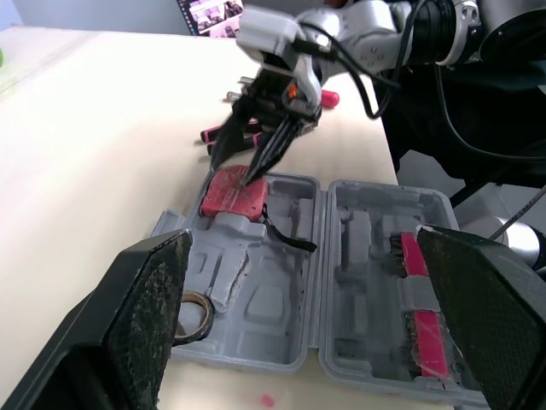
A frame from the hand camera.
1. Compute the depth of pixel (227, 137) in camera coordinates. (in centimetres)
30.8 cm
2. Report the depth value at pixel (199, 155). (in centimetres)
38.8 cm
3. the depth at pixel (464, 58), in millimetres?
314 mm
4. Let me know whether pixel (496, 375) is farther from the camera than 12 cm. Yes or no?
no
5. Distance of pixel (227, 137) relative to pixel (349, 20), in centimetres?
15.1 cm
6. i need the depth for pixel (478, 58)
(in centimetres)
31.3 cm
